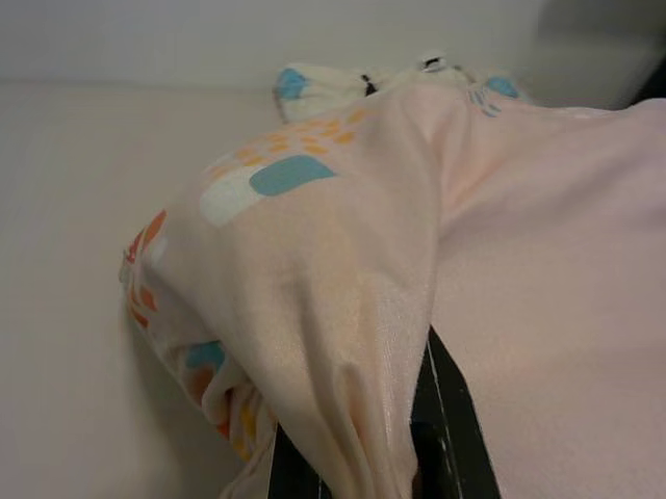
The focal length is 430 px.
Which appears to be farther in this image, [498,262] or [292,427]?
[498,262]

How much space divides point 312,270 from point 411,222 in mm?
32

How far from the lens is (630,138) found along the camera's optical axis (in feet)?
0.566

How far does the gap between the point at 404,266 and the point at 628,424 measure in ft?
0.258

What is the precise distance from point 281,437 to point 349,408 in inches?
0.46

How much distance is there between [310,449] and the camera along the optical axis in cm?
6.3

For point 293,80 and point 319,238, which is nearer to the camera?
point 319,238

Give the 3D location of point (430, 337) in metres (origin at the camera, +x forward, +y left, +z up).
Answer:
(0.075, -0.017, -0.016)

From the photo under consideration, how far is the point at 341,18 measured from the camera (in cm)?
87.4

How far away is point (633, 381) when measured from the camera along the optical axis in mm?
117

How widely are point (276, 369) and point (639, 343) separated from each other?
0.117 metres

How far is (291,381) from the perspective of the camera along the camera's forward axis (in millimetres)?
66

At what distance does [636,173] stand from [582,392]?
0.333 feet

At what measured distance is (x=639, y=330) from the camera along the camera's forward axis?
0.428ft

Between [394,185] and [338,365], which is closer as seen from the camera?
[338,365]

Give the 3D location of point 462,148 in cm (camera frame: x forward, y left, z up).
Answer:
(14.9, -4.4, 3.5)

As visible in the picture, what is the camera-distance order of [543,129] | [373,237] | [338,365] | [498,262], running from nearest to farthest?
[338,365]
[373,237]
[498,262]
[543,129]

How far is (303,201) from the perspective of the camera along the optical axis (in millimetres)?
95

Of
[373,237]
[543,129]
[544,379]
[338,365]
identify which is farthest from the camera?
[543,129]

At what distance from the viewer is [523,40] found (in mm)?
1002

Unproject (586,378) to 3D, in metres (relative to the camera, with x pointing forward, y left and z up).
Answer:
(0.114, -0.068, -0.035)

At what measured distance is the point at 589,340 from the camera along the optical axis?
0.124 meters
